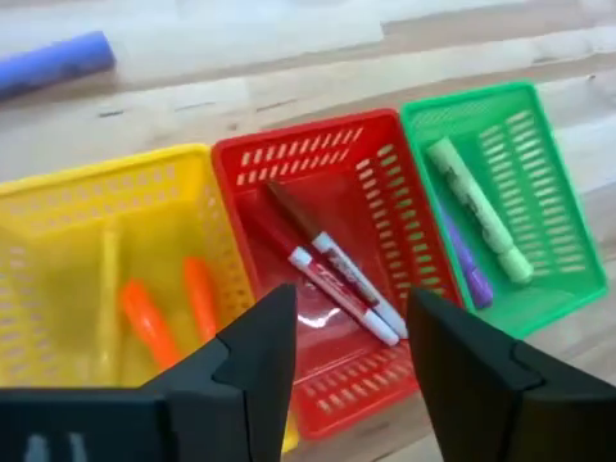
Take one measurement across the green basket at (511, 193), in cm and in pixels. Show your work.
Physical size: about 15.1 cm
Edge pixels: (466, 92), (547, 323)
Size in pixels = sqrt((547 - 466)^2 + (323 - 92)^2) = 245 px
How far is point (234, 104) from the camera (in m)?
0.27
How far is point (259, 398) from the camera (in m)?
0.06
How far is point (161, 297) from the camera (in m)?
0.24
